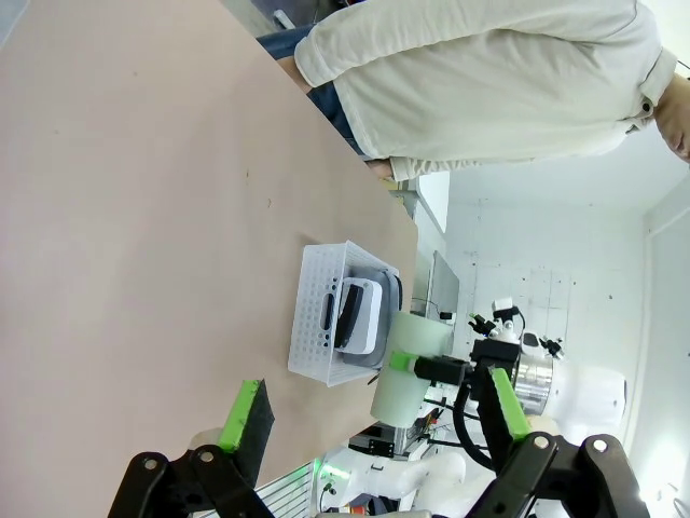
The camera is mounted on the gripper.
the depth at the point at 486,233? Round it. 3.8 m
I want to know how far the point at 499,202 is from the camera. Round it. 3.8 m
Is the point at 96,75 out past 0.54 m from the camera? no
Straight-line distance, the point at 486,233 to the point at 499,202? Round it. 0.4 m
Please tell me the depth of the point at 599,26 as seen from the camera. Round it. 0.4 m
